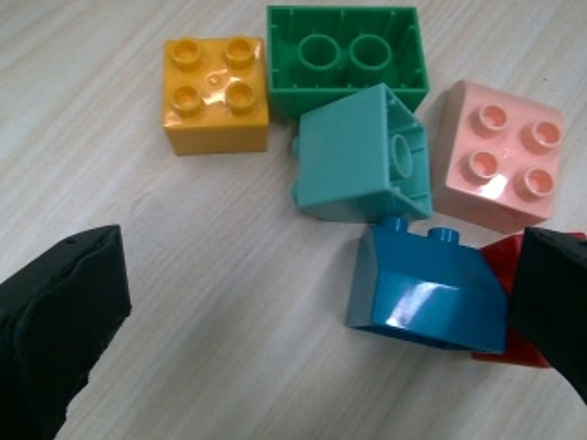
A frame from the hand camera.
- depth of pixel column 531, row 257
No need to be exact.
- Somewhere near 8 centimetres.
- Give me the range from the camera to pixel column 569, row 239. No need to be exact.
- 8 centimetres.
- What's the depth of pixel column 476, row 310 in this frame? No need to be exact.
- About 10 centimetres from the camera.
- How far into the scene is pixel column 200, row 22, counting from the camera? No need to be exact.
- 15 centimetres.
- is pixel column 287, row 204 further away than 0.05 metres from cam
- Yes
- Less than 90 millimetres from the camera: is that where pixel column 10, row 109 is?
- No
